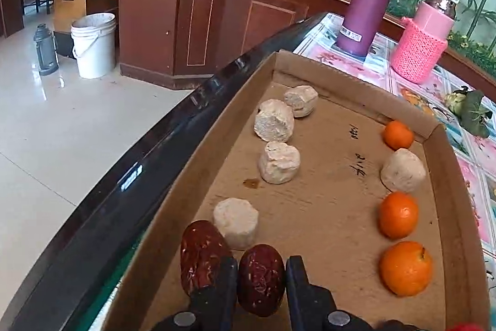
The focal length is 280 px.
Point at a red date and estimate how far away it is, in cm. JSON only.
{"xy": [260, 279], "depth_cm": 11.3}
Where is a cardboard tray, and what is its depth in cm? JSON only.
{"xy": [453, 174], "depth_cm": 22.3}
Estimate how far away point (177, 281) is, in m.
0.14
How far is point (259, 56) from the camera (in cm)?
33.9
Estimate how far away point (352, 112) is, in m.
0.29
